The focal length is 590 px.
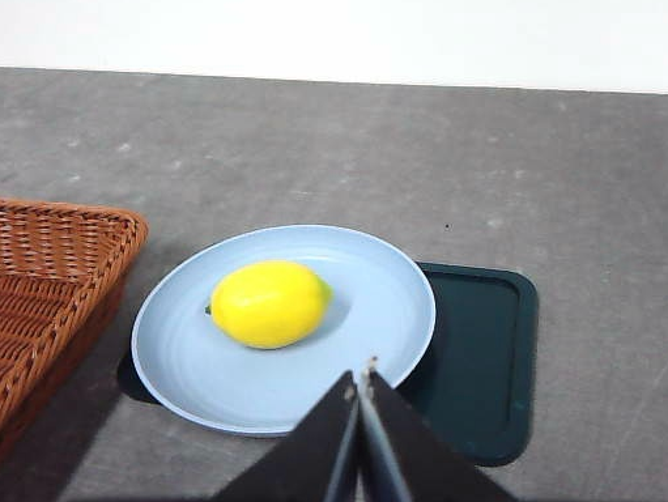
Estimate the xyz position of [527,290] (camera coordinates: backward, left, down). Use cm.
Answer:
(-42.2, -14.0, 2.9)

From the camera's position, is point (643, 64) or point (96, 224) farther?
point (643, 64)

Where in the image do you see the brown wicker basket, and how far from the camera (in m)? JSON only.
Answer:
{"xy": [9, 289], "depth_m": 0.473}

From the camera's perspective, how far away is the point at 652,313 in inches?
15.92

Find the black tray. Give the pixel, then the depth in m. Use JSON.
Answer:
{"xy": [480, 354], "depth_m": 0.383}

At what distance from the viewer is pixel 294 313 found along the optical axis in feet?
1.208

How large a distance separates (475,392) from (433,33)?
49.5 centimetres

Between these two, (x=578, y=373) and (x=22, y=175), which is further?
(x=22, y=175)

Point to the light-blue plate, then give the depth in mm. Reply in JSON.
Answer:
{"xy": [382, 303], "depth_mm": 417}

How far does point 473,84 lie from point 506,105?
69mm

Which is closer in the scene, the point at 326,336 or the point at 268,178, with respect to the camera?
the point at 326,336

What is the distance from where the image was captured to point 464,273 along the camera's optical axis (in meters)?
0.443

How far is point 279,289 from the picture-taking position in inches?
14.48

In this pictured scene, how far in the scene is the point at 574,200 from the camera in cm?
52.1

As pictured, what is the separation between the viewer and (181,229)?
53.7cm

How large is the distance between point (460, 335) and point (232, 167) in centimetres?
32.5

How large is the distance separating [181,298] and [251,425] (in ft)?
0.400

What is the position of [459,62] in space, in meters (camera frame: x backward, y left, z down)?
(-0.721, -0.153, -0.229)

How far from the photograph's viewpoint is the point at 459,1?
2.236ft

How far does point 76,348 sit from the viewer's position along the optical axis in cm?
39.5

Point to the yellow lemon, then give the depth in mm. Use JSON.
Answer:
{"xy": [268, 303], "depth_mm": 364}
